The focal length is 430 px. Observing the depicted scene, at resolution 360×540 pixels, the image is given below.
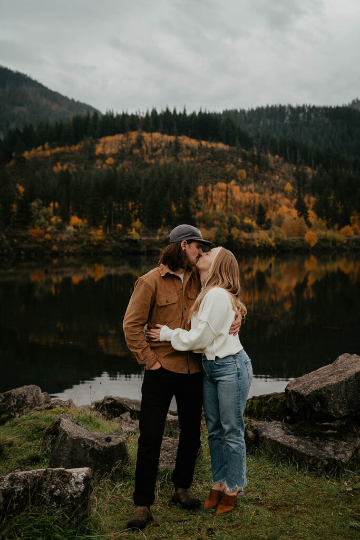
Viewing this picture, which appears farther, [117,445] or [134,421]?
[134,421]

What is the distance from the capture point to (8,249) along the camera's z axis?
72188 millimetres

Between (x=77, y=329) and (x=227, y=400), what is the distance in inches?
854

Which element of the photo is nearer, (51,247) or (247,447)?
(247,447)

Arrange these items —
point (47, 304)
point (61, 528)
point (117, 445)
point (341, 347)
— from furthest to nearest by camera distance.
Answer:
1. point (47, 304)
2. point (341, 347)
3. point (117, 445)
4. point (61, 528)

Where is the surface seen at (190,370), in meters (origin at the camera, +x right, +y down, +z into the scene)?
(0.10, 0.94, 3.98)

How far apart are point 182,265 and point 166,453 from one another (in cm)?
253

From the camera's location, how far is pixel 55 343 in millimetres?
21688

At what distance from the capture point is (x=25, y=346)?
21.0m

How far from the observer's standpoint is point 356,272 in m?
49.3

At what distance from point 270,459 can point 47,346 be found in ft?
57.7

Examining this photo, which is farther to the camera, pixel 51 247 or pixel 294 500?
pixel 51 247

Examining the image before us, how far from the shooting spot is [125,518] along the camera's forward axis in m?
3.90

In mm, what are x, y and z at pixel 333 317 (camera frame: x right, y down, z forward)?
(9750, 2999, 27125)

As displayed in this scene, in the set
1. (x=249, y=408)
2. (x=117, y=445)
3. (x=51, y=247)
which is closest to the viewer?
(x=117, y=445)

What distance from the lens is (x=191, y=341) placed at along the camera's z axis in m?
3.78

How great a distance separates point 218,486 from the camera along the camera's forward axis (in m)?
4.16

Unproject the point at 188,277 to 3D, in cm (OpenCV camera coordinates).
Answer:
(8, 8, 419)

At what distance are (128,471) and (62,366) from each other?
14.1 meters

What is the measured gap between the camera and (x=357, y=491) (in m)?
4.29

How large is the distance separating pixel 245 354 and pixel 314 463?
72.3 inches

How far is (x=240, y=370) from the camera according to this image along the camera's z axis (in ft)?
13.0

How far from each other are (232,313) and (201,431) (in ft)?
12.9
